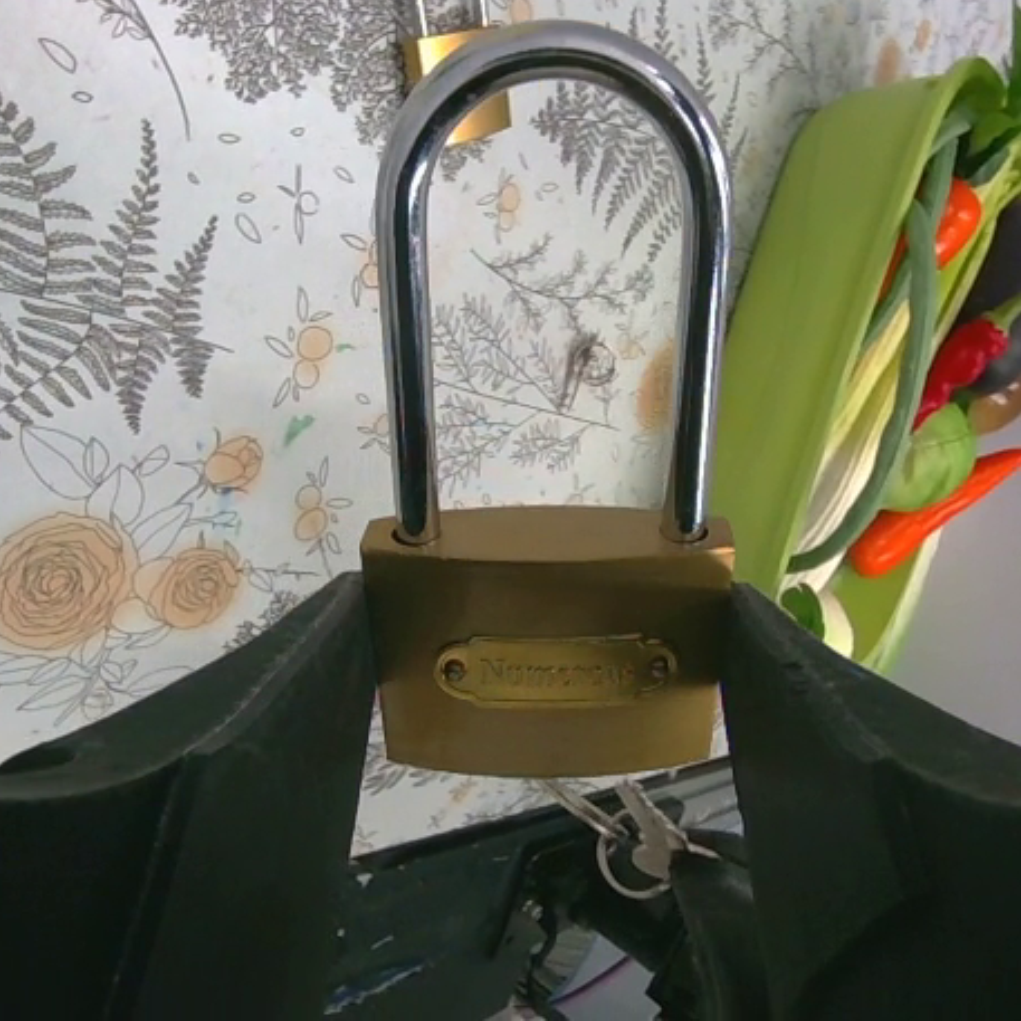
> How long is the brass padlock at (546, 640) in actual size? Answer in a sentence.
The true length of the brass padlock at (546, 640), not its pixel size, is 0.113 m.
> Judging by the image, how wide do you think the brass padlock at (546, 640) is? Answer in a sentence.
A grasp on the brass padlock at (546, 640) requires a jaw opening of about 0.047 m.
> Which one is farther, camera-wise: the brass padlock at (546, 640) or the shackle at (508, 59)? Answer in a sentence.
Comparing how far the brass padlock at (546, 640) and the shackle at (508, 59) are from the camera, the farther is the brass padlock.
